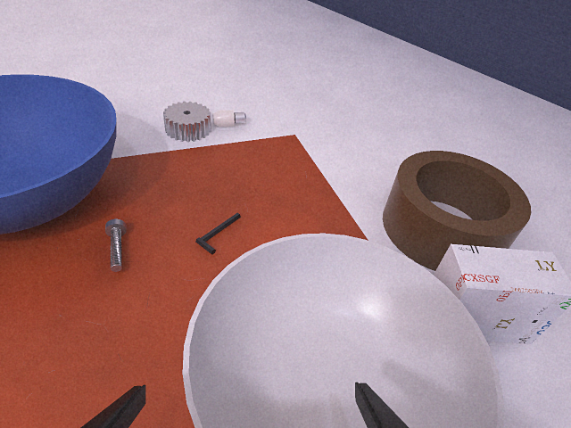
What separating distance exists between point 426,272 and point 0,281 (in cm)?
29.1

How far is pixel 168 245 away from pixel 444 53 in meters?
0.578

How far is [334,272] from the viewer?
280mm

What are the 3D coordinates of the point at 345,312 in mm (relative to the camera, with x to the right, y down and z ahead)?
(42, 68, 277)

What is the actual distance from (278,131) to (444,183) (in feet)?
0.616

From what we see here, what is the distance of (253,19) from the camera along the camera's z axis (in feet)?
2.352

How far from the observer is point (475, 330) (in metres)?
0.230

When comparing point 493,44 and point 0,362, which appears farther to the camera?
point 493,44

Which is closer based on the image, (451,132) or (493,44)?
(451,132)

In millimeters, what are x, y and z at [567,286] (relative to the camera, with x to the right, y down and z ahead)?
(174, 45, 246)

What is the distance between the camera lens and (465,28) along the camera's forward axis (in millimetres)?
625

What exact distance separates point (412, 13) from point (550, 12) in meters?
0.210

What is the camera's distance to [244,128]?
1.480 ft

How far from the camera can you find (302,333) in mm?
267

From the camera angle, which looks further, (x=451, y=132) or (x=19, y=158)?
(x=451, y=132)

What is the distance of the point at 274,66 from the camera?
580mm

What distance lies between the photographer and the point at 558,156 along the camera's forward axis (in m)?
0.472
